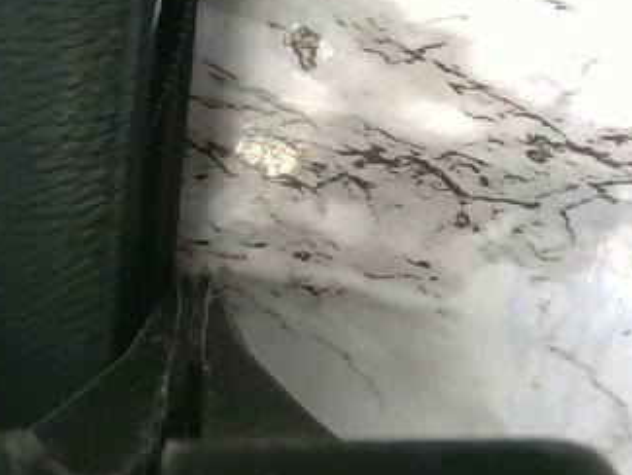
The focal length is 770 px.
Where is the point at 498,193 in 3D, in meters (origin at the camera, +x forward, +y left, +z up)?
(0.131, -0.030, 0.007)

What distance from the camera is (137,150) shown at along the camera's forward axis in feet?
0.393

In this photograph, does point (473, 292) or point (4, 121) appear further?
point (473, 292)

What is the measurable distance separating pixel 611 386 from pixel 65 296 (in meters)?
0.096

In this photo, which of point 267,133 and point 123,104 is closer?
point 123,104

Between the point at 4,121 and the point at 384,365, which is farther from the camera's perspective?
the point at 384,365

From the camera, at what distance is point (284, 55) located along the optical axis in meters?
0.131

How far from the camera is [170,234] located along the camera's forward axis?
14.1cm

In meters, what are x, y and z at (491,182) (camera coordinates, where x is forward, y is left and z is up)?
(0.131, -0.029, 0.009)

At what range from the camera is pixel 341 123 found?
0.437ft

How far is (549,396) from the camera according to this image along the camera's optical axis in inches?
5.61

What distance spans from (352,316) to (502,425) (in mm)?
34

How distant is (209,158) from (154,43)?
0.030 meters

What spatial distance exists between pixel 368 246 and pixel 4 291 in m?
0.065

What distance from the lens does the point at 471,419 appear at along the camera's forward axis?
5.83 inches

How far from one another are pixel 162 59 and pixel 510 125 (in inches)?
2.25

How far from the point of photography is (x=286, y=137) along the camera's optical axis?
0.136m

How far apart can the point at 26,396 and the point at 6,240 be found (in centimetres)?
3.1

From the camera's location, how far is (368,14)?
125mm

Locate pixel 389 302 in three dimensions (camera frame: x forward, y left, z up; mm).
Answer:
(143, -13, -12)

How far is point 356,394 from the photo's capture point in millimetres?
152
